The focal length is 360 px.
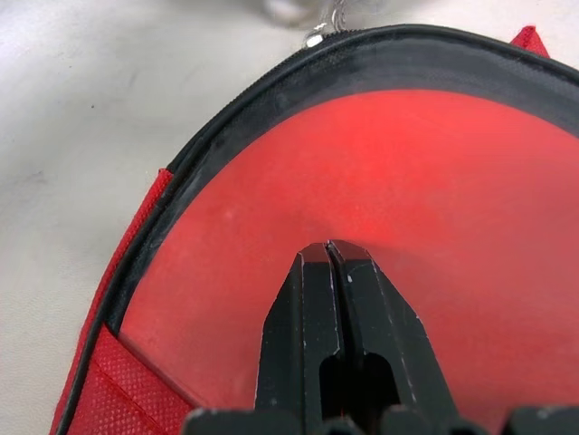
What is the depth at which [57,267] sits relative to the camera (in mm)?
120

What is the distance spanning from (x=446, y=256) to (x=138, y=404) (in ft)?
0.309

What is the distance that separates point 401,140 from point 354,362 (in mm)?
80

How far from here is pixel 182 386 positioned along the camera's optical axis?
95 millimetres

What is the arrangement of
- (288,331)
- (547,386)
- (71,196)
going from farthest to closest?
(71,196), (547,386), (288,331)

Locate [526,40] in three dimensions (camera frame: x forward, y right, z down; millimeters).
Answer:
(128, 88, -64)

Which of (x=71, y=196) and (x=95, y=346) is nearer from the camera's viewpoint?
(x=95, y=346)

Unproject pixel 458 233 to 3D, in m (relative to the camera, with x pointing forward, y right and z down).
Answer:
(0.107, 0.052, 0.005)

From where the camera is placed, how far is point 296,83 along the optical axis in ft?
0.394

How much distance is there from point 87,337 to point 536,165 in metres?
0.145

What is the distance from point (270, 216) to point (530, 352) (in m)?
0.080

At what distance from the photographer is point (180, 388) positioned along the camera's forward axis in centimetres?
9.5

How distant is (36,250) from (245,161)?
3.12 inches

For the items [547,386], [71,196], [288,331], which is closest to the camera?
[288,331]

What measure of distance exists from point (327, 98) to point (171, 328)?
89mm

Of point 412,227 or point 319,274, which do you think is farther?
point 412,227

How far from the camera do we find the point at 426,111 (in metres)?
0.121

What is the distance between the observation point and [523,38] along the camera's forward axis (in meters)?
0.130

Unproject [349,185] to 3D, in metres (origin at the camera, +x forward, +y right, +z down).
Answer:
(0.114, 0.021, -0.010)

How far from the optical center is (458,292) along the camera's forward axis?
3.97 inches

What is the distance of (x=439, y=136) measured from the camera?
0.387 feet

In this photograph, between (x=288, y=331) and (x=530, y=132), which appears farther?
(x=530, y=132)

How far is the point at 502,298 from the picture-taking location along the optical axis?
3.90 inches
